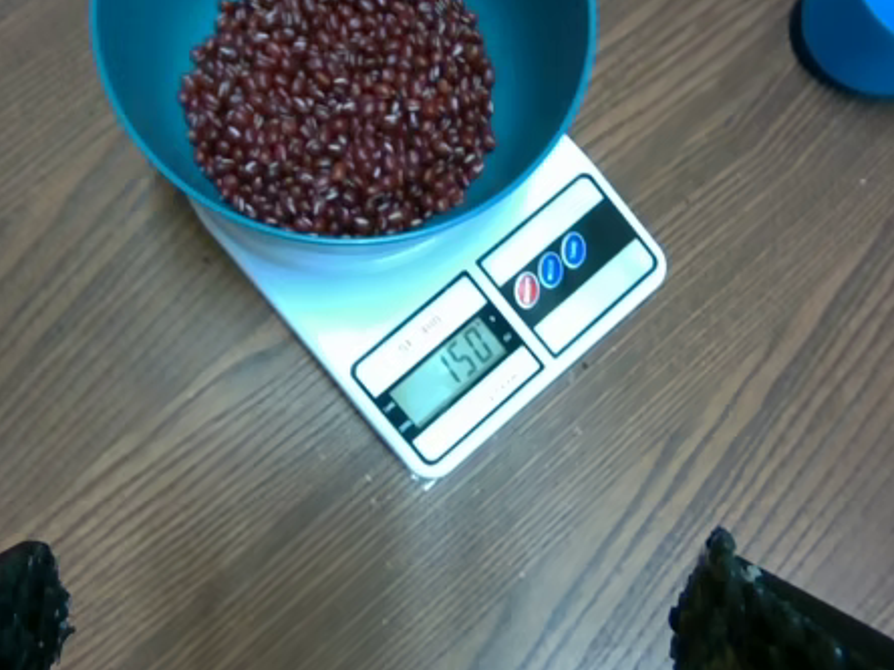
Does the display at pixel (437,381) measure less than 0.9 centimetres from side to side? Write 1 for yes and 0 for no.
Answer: 0
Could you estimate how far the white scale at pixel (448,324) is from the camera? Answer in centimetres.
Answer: 28.4 centimetres, roughly.
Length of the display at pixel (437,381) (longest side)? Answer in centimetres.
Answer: I'd say 5.1 centimetres.
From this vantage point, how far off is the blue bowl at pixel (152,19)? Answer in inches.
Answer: I'd estimate 9.5 inches.
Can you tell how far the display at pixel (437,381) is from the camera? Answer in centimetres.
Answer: I'd say 28.3 centimetres.
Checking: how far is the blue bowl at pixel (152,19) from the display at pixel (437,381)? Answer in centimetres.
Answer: That's roughly 18.0 centimetres.
